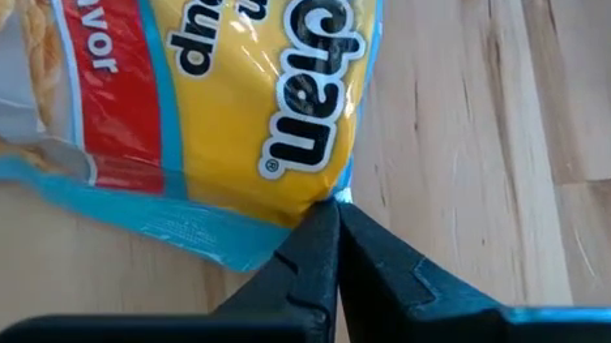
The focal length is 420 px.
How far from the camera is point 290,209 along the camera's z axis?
96mm

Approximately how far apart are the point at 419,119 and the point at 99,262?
0.088 m

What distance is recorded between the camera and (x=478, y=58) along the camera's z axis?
0.111 meters

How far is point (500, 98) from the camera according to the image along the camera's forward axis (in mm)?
111

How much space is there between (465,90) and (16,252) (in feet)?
0.400

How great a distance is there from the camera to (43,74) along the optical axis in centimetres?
8.5

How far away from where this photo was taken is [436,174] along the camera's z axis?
10.9 centimetres

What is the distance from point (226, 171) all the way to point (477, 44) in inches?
2.92

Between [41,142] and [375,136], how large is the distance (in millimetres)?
77

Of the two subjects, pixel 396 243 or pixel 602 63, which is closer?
pixel 396 243

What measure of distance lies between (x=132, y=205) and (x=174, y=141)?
2.3 cm

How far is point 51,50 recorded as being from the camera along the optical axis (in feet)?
0.274

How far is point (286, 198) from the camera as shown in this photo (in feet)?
0.308

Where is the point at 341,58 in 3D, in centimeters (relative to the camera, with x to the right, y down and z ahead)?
(0.8, -2.4, 8.9)

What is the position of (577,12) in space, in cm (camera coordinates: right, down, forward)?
(7.3, -4.3, 11.3)

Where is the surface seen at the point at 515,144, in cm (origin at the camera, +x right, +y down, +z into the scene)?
(5.4, -0.7, 11.0)

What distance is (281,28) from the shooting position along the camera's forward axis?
8.7cm

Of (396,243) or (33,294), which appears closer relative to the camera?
(396,243)

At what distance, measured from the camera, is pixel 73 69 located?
0.084 metres

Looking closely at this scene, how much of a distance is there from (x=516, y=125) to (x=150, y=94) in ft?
0.295

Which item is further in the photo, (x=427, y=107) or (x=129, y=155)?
(x=427, y=107)
